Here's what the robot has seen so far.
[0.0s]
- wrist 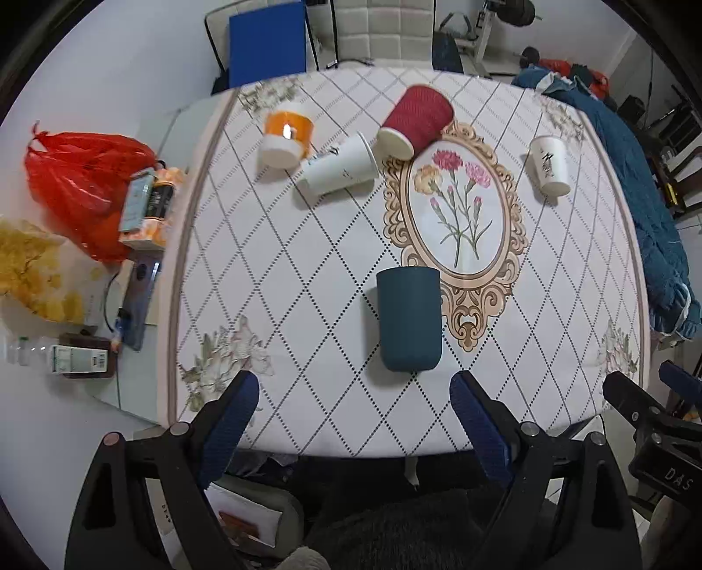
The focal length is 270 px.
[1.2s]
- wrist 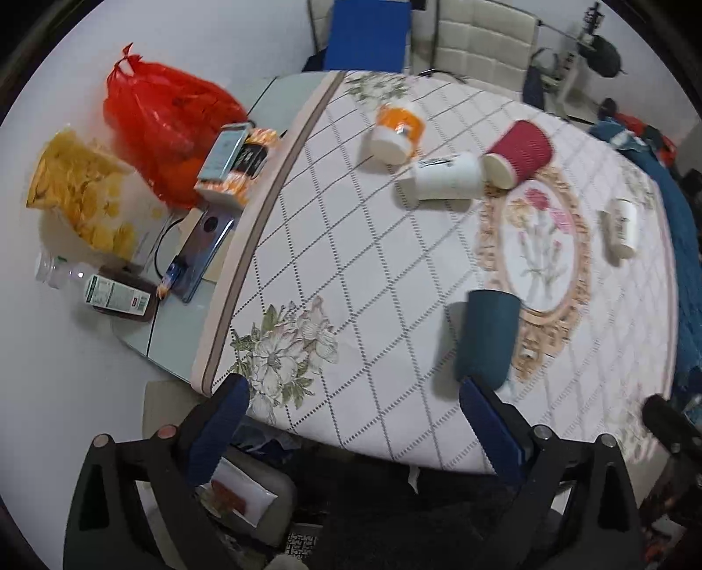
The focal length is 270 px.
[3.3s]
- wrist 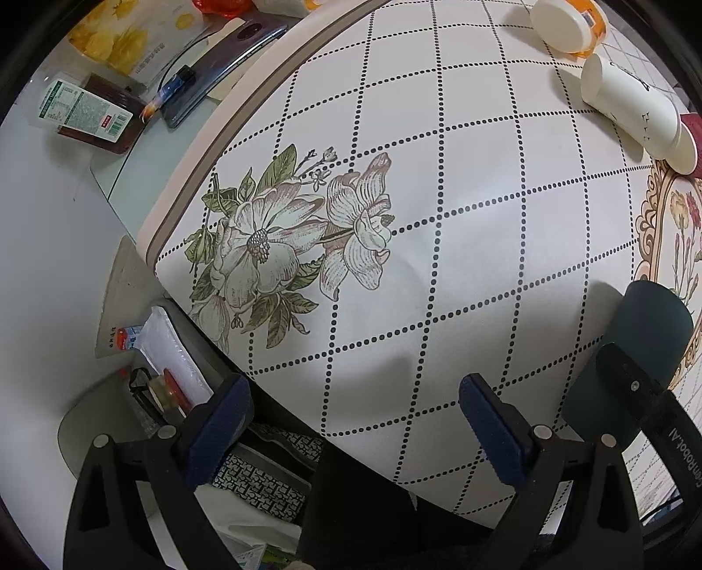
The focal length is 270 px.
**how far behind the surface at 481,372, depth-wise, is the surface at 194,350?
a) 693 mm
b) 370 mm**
b) 370 mm

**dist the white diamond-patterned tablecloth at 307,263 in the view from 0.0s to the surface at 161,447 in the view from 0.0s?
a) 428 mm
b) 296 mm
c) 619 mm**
b) 296 mm

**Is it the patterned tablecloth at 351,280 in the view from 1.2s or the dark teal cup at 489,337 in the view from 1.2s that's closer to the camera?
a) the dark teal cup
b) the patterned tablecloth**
a) the dark teal cup

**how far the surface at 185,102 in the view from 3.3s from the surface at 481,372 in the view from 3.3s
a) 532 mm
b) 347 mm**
b) 347 mm

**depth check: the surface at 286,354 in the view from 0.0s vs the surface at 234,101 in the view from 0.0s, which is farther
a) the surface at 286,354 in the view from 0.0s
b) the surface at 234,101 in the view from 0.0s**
b) the surface at 234,101 in the view from 0.0s

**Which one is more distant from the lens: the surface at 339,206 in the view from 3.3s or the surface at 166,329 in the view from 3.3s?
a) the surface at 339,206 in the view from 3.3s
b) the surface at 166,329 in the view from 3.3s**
b) the surface at 166,329 in the view from 3.3s

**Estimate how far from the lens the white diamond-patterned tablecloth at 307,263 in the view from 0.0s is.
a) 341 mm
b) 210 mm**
a) 341 mm

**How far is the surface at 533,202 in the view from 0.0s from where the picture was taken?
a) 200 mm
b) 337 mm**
b) 337 mm

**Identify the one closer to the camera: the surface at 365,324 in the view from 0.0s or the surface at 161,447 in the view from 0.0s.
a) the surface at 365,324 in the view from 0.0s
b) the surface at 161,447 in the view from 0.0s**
b) the surface at 161,447 in the view from 0.0s

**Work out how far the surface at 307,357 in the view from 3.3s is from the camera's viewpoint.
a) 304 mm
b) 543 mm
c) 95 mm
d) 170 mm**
d) 170 mm

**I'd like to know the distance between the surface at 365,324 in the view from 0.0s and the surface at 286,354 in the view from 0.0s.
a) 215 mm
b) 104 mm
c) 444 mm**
b) 104 mm

